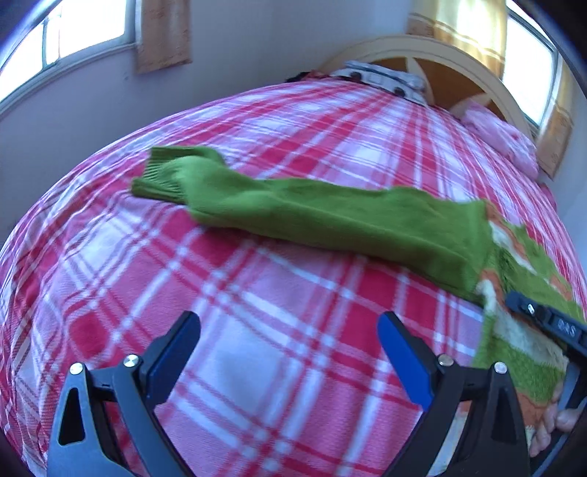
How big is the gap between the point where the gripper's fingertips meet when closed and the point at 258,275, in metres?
0.027

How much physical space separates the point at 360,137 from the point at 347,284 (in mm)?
274

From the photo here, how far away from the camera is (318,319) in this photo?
123 mm

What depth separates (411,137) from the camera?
14.32 inches

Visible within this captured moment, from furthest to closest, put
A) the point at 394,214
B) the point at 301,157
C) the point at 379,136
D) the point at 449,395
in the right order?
the point at 379,136
the point at 301,157
the point at 394,214
the point at 449,395

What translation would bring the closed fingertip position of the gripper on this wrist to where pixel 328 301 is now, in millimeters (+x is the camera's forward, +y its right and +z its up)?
(1, 25, 4)

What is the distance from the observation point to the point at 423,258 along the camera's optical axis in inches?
5.78

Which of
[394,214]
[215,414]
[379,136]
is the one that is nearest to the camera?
[215,414]

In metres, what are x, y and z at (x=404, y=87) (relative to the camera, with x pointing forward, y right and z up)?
(0.840, 0.621, 0.866)

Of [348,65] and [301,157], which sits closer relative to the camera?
[301,157]

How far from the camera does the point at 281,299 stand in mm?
129

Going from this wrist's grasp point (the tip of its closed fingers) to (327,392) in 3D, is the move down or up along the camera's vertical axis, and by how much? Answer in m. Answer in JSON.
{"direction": "down", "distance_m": 0.038}

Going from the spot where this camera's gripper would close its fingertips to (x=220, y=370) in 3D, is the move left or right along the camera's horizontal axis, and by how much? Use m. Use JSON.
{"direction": "left", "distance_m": 0.034}

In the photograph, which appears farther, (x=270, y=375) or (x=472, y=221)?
(x=472, y=221)

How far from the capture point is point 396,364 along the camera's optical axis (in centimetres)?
8.1

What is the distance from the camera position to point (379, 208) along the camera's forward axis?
19.2 cm

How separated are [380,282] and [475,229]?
152mm

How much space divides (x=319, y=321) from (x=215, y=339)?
59mm

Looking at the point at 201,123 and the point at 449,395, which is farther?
the point at 201,123

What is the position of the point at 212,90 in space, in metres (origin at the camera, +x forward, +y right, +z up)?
(1.020, -0.441, 0.935)

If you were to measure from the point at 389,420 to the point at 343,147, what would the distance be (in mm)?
302

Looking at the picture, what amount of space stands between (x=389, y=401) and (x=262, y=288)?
101mm

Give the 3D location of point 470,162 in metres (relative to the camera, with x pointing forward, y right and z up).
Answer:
(0.364, 0.426, 0.204)

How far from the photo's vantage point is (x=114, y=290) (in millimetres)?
118

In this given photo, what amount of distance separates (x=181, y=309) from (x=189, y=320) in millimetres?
32

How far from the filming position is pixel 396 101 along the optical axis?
0.704 m

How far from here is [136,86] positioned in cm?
67.4
